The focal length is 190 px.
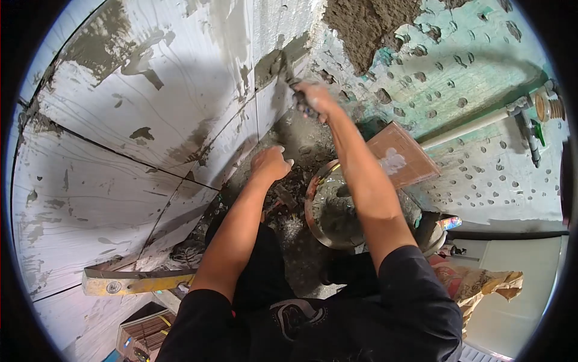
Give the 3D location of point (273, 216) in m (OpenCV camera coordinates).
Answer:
(-0.066, 0.128, 0.718)

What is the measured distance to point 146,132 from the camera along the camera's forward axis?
0.569ft

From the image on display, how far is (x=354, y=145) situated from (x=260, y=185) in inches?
7.74

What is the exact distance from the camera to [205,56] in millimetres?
176

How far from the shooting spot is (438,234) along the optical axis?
67.7 cm

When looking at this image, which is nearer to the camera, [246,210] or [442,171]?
[246,210]

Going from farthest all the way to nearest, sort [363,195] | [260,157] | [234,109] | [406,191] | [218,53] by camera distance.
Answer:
[406,191], [260,157], [234,109], [363,195], [218,53]

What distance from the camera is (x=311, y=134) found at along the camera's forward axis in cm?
79.5

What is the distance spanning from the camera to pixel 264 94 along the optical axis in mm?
451

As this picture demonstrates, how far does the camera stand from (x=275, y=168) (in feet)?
1.275

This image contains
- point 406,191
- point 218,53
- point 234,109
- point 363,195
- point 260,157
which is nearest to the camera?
point 218,53

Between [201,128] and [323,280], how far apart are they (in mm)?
723

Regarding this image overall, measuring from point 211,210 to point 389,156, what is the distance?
71.3 centimetres

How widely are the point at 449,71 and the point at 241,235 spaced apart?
566 millimetres

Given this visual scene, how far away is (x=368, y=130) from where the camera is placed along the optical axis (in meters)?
0.655

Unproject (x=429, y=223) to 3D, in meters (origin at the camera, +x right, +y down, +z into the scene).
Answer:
(0.724, 0.208, 0.747)

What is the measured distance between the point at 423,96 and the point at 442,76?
0.093m

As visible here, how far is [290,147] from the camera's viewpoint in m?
0.778

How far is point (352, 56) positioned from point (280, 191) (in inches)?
20.60

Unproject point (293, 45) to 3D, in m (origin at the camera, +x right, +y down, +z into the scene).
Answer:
(0.009, -0.368, 0.396)

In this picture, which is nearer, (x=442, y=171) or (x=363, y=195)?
(x=363, y=195)

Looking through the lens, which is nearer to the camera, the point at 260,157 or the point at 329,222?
the point at 260,157

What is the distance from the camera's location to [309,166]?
0.752 metres
